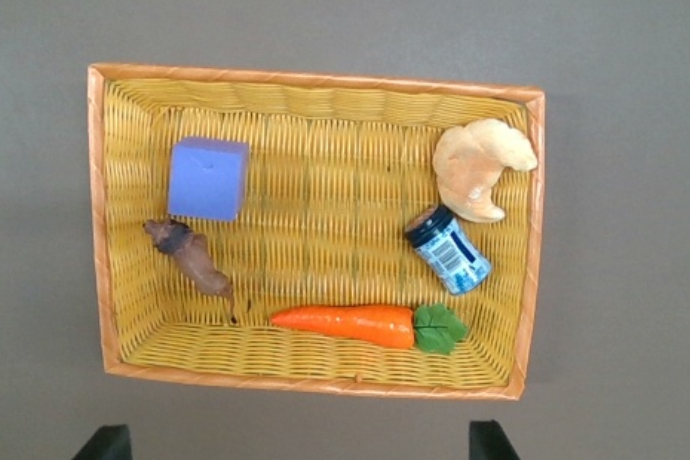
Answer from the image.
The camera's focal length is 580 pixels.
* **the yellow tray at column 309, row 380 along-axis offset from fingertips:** 0.358m
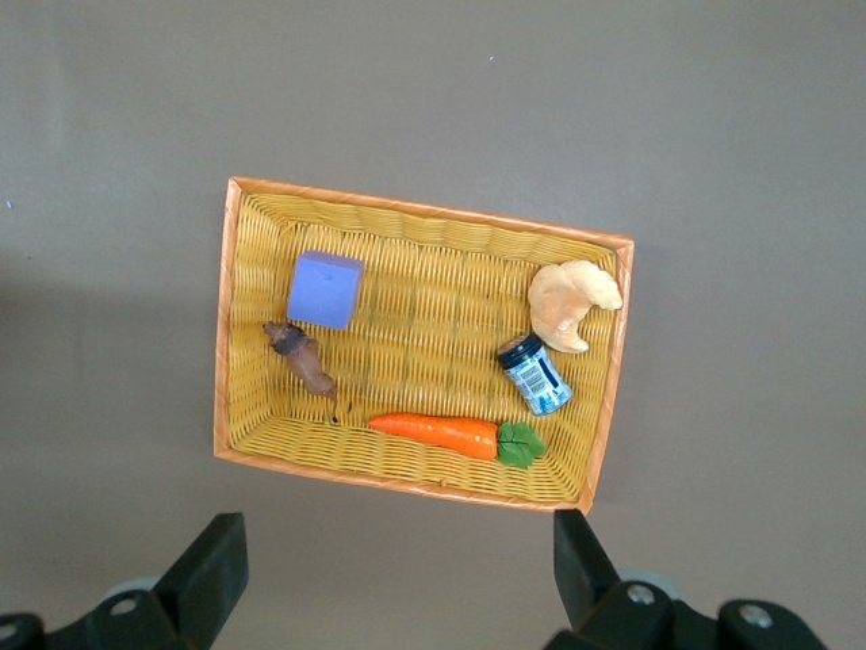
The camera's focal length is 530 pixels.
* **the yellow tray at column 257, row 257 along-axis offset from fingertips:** 0.388m
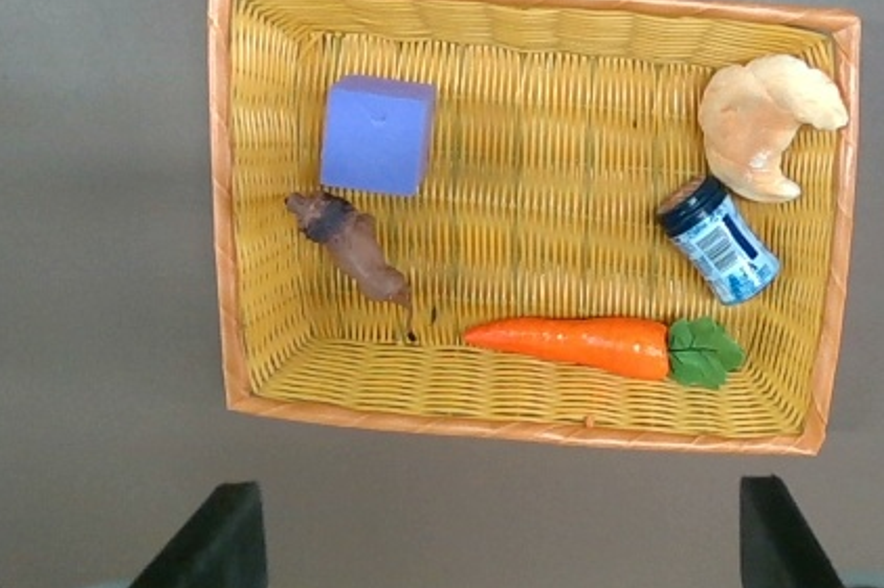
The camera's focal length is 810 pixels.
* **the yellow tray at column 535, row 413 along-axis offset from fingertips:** 0.361m
